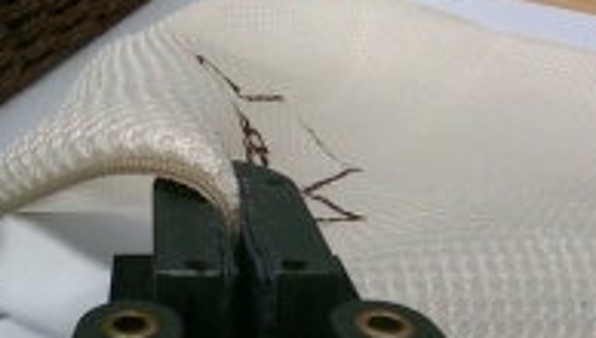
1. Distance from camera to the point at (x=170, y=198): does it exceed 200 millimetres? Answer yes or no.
No.
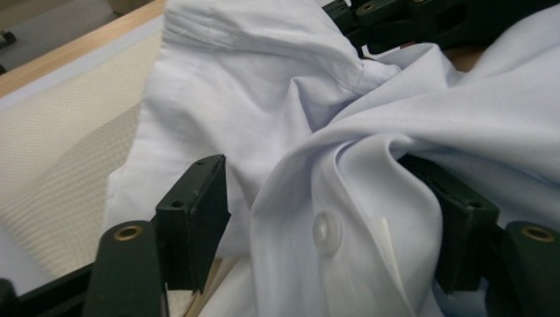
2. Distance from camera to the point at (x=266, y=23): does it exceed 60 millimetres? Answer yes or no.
Yes.
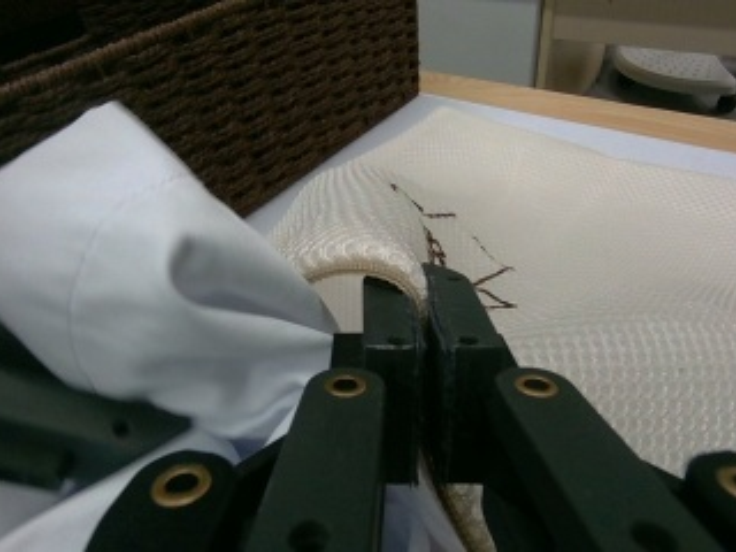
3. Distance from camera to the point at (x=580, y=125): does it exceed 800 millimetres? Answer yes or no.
No.
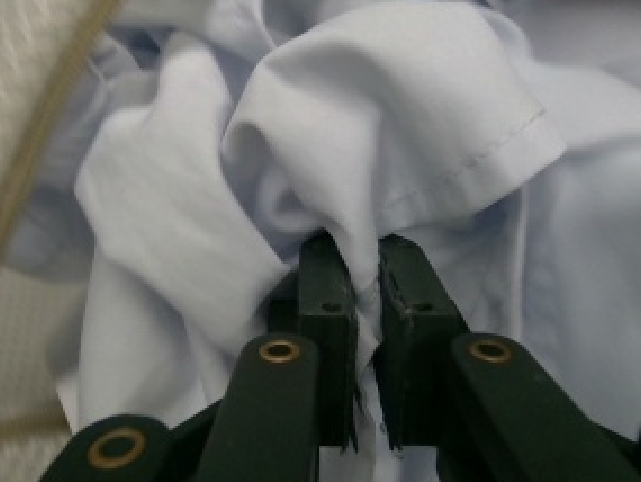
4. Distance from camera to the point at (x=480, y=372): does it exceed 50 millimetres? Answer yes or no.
Yes.
